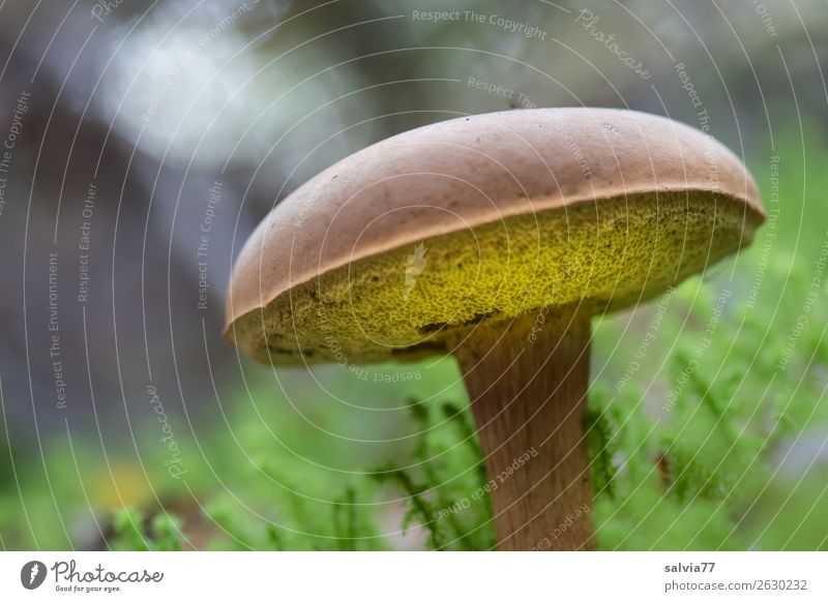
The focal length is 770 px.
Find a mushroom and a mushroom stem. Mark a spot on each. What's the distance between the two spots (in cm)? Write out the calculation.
Mushroom: at (495, 273), depth ≈ 8.9 cm
Mushroom stem: at (533, 425), depth ≈ 10.9 cm
Gap in the image plane ≈ 2.2 cm
Depth gap = 10.9 − 8.9 = 2.0 cm
Straight-line distance = √(gap in the image plane² + depth gap²) = √(2.2² + 2.0²) = 3.0 cm
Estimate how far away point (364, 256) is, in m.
0.081
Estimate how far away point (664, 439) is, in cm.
13.4
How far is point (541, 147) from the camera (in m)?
0.081
